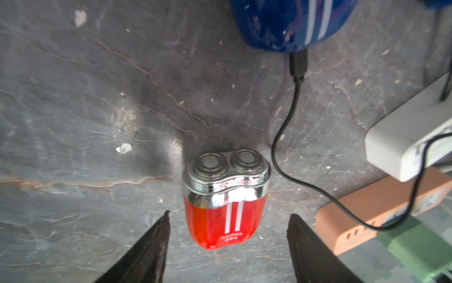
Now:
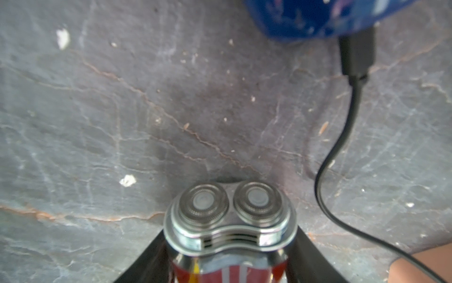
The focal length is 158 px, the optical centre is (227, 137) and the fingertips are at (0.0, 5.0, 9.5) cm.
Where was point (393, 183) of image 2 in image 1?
[318, 152]
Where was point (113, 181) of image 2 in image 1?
[109, 149]
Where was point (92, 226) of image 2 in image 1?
[82, 193]
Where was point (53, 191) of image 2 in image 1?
[44, 158]
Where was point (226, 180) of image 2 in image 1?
[209, 148]
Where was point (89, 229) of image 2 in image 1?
[78, 196]
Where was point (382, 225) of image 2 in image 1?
[312, 182]
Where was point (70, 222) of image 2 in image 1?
[58, 190]
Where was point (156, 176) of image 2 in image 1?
[151, 144]
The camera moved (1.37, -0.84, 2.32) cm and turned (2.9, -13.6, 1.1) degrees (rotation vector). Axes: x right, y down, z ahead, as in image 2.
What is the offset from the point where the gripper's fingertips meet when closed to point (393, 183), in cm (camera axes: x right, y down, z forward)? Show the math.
Match in image 1: (318, 152)
Lens distortion: small
Corrected for the turn = (318, 152) rotated by (-2.9, 13.6, -1.1) degrees = (378, 161)
Shift in y = 161 − 183 = -22 px
Pixels from centre = 161 − 137 = 24 px
Depth = (focal length × move down − pixels from centre × move ahead) ÷ shift = (158 × (-0.84) − 24 × 2.32) ÷ (-22) = (-132.72 − 55.68) ÷ (-22) = -188.4 ÷ (-22) = 8.6 cm
Right of the camera ≈ 9.0 cm
Down from the camera ≈ 2.3 cm
Offset = (right, down, depth) − fingertips = (9.0, 2.3, 8.6) − (0.0, 5.0, 9.5) = (9.0, -2.7, -0.9) cm
Would the fingertips close on that exact spot? no
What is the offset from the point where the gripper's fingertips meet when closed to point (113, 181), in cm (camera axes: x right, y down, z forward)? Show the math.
Match in image 1: (109, 149)
Lens distortion: small
Corrected for the turn = (109, 149) rotated by (-2.9, 13.6, -1.1) degrees = (159, 157)
Shift in x = 159 − 113 = 46 px
Pixels from centre = 159 − 227 = -68 px
Depth = (focal length × move right − pixels from centre × move ahead) ÷ shift = (158 × 1.37 − (-68) × 2.32) ÷ 46 = (216.46 − (-157.76)) ÷ 46 = 374.22 ÷ 46 = 8.1 cm
Right of the camera ≈ -5.9 cm
Down from the camera ≈ 2.1 cm
Offset = (right, down, depth) − fingertips = (-5.9, 2.1, 8.1) − (0.0, 5.0, 9.5) = (-5.9, -2.9, -1.4) cm
Would the fingertips close on that exact spot? no
